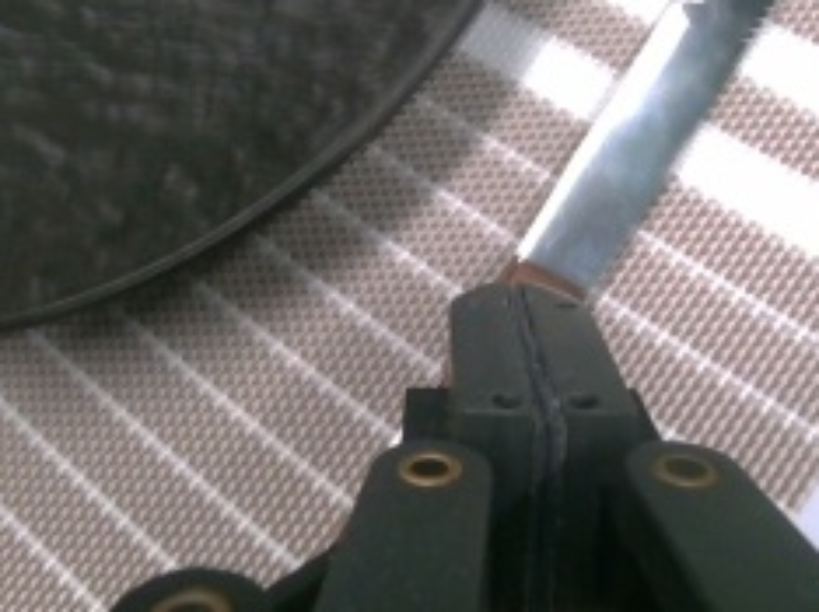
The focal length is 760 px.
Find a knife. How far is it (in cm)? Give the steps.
Location: (659, 96)
Edge pixels: (638, 52), (716, 99)
Span in the image = sqrt((716 - 638)^2 + (99 - 52)^2) = 91 px
Real span: about 1.6 cm
Depth = focal length * real span / span in the image = 760 * 1.6 / 91 = 13.4 cm
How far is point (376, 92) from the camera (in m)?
0.117
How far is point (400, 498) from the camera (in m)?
0.066
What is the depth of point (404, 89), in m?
0.116
